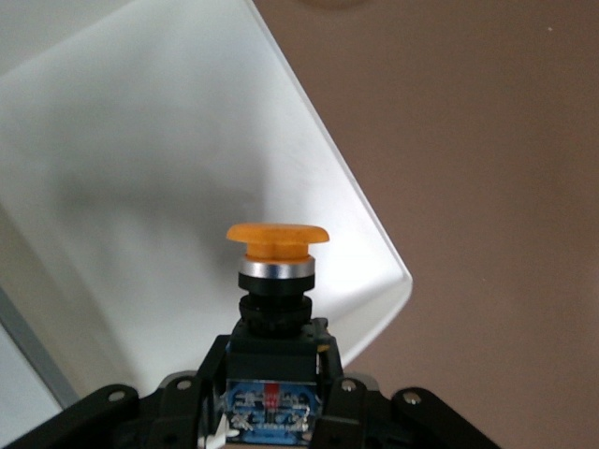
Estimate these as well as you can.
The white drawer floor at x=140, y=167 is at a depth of 0.253 meters.
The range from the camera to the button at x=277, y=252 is 0.144 meters.
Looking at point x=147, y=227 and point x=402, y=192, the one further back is point x=402, y=192.
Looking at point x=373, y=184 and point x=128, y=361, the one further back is point x=373, y=184.
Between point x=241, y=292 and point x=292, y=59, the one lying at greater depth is point x=292, y=59.
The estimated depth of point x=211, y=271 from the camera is 0.258 meters.
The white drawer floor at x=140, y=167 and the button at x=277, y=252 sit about 0.158 meters from each other.
